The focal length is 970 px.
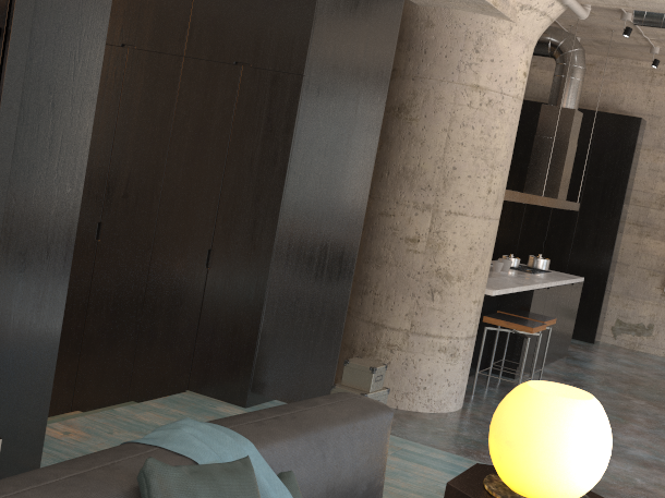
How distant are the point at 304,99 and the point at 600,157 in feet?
27.6

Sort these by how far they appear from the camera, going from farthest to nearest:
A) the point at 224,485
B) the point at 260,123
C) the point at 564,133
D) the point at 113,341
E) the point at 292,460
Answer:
the point at 564,133, the point at 113,341, the point at 260,123, the point at 292,460, the point at 224,485

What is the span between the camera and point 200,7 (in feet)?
16.8

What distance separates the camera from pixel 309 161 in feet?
16.6

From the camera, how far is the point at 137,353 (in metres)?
5.32

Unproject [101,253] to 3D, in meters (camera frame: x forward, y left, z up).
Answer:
(5.43, 1.26, -0.03)

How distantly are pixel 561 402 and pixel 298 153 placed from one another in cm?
210

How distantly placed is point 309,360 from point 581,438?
7.84 feet

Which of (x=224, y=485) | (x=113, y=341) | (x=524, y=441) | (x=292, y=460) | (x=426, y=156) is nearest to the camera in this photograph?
(x=224, y=485)

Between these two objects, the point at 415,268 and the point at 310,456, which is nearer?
the point at 310,456

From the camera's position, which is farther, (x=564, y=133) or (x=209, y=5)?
(x=564, y=133)

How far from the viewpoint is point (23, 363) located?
3475 mm

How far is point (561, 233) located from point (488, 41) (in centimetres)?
607

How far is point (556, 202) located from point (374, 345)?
361 cm

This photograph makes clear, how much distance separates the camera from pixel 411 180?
7258mm

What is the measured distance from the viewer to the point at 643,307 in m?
12.6

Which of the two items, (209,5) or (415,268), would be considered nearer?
(209,5)

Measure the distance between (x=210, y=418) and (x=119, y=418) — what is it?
0.45 meters

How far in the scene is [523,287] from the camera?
882 centimetres

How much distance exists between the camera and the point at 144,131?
5.29 metres

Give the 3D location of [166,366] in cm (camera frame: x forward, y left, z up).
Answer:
(524, 88, -63)

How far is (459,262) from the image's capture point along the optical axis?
24.0 feet

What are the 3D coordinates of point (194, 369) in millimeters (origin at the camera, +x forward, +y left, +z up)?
(5153, 722, -638)
